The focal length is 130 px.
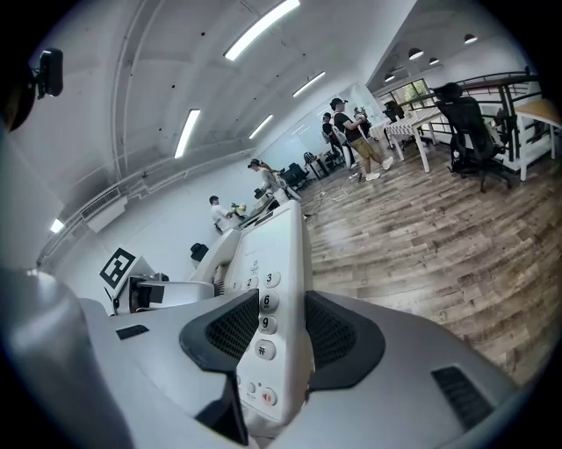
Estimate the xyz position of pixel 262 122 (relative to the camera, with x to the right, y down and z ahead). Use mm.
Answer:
(-685, -3743, 4053)

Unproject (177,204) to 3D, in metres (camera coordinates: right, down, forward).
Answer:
(-2.861, -0.589, 3.088)

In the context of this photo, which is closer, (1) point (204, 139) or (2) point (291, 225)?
(2) point (291, 225)

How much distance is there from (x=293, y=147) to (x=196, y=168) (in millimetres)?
3799

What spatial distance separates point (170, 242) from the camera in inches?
106.34

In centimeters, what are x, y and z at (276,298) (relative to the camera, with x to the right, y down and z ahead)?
(-0.5, 5.9, 10.0)

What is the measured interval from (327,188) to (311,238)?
1901 millimetres

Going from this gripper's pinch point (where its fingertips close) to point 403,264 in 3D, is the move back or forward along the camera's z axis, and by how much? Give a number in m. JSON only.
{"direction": "forward", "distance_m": 0.740}

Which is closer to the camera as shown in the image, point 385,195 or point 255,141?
point 385,195

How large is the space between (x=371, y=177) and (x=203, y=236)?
425.8cm

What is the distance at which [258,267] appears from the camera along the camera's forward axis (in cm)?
12.5

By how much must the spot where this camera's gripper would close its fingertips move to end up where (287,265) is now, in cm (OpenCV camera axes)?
(1.2, -2.0, 0.2)

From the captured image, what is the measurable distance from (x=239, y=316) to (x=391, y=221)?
67.69 inches

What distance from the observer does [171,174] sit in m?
2.85

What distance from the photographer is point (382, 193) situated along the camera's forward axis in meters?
1.71

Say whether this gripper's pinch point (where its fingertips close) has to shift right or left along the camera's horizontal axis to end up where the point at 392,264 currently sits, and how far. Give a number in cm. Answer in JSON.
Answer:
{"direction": "right", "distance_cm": 95.1}

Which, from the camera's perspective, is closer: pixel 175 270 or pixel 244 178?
pixel 175 270

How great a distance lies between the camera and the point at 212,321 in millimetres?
52

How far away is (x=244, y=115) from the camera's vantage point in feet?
13.03

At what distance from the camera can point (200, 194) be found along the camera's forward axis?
3.68 meters

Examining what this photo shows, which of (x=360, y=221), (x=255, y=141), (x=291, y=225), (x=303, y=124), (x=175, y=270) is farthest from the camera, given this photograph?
(x=255, y=141)

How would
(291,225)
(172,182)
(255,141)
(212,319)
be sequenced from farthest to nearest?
(255,141) > (172,182) > (291,225) > (212,319)

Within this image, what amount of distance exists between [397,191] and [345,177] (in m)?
1.86

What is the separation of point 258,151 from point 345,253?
6.07 m

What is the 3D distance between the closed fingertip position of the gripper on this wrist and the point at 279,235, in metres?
0.05

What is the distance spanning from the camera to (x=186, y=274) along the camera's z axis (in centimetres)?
272.8

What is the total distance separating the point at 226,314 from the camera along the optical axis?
0.207 ft
